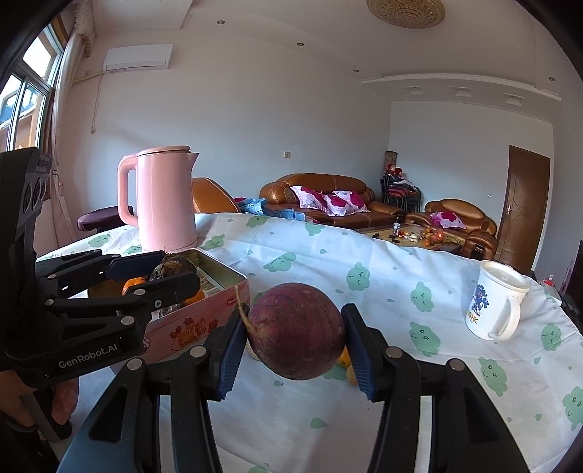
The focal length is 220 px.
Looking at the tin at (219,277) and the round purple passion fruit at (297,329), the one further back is the tin.
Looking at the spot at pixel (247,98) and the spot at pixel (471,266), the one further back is the spot at pixel (247,98).
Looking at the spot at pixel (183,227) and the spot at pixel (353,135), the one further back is the spot at pixel (353,135).
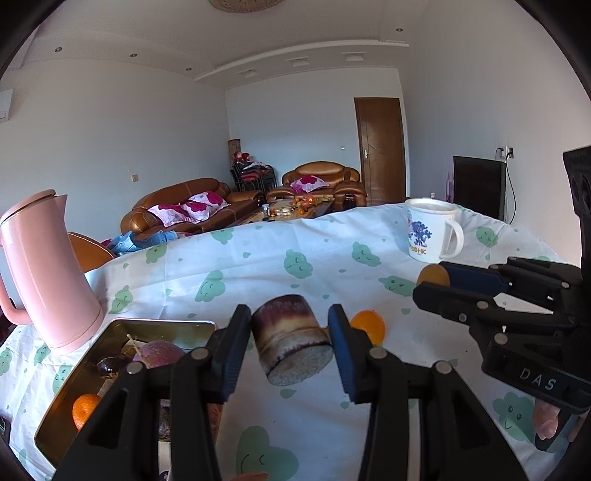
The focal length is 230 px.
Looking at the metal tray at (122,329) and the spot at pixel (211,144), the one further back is the spot at pixel (211,144).
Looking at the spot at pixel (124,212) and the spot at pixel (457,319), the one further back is the spot at pixel (124,212).
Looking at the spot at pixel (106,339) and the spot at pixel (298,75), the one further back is the spot at pixel (298,75).
